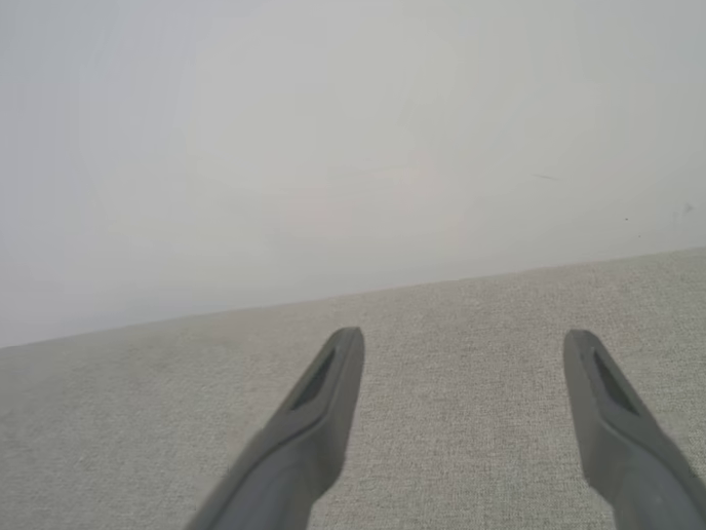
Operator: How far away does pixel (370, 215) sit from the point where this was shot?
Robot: around 0.561 metres
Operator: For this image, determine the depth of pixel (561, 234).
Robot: around 0.514 metres
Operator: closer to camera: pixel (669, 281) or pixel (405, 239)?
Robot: pixel (669, 281)
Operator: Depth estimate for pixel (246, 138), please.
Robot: around 0.554 metres
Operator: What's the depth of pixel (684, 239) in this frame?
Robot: around 0.479 metres
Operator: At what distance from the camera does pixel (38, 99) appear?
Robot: around 0.590 metres
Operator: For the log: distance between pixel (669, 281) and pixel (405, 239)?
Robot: around 0.301 metres
